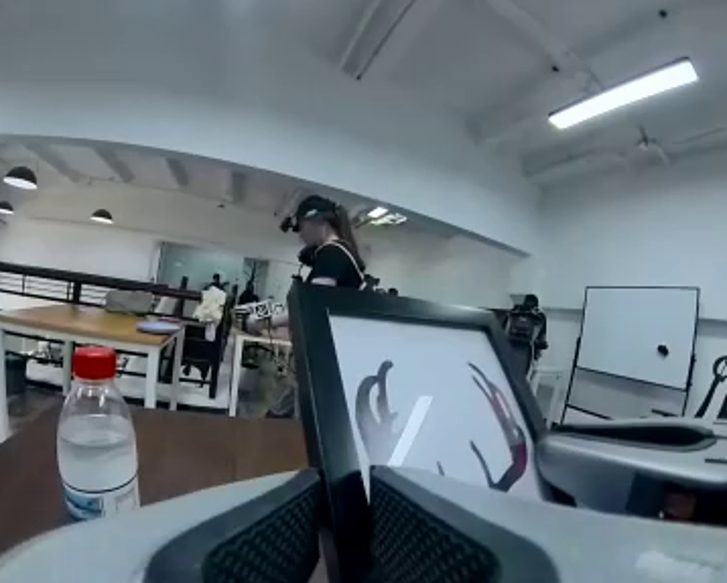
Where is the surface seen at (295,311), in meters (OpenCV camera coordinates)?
(-0.030, 0.009, 0.135)

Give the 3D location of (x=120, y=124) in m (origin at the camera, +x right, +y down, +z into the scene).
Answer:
(-1.965, -1.426, 1.966)

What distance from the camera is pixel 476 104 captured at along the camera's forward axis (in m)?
2.968

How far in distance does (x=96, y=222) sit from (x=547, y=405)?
6512 mm

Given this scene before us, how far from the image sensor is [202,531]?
0.056m

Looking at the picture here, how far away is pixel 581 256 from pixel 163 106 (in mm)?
4383

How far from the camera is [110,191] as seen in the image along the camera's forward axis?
3741mm

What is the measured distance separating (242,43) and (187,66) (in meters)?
0.542

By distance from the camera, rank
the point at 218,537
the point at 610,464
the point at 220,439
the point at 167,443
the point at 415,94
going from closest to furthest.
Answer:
the point at 218,537 → the point at 610,464 → the point at 167,443 → the point at 220,439 → the point at 415,94

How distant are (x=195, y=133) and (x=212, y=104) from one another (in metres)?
0.301

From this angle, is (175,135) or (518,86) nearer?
(175,135)

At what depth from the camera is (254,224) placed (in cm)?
464.1

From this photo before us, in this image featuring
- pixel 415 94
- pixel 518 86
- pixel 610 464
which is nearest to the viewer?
pixel 610 464

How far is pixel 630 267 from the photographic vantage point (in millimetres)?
2581

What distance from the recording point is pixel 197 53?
216.4cm

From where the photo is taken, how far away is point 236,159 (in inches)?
93.44

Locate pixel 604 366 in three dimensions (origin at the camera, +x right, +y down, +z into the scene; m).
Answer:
(2.398, 0.699, 2.577)

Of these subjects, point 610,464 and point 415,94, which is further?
point 415,94

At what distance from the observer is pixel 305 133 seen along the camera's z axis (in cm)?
260.4

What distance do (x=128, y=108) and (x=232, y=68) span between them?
3.150 feet

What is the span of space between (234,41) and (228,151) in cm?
112.6

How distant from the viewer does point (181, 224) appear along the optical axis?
4.193 meters
